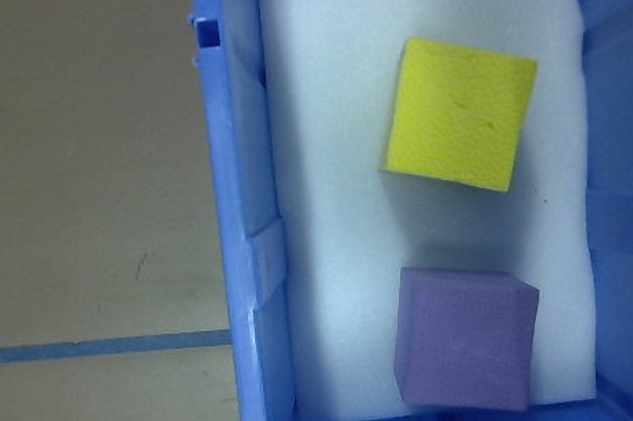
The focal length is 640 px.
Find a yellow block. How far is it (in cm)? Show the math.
Position in the image: (463, 96)
Endpoints: (448, 178), (472, 49)
Size in the image = √((472 - 448)² + (178 - 49)²) = 131 px
True size ≈ 5.8 cm
Distance from the camera = focal length × true size / size in the image = 640 × 5.8 / 131 = 28.3 cm
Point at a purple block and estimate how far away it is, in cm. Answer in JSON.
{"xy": [463, 352], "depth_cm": 30.7}
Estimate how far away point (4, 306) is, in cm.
41.4
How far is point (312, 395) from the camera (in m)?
0.37
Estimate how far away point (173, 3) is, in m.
0.38
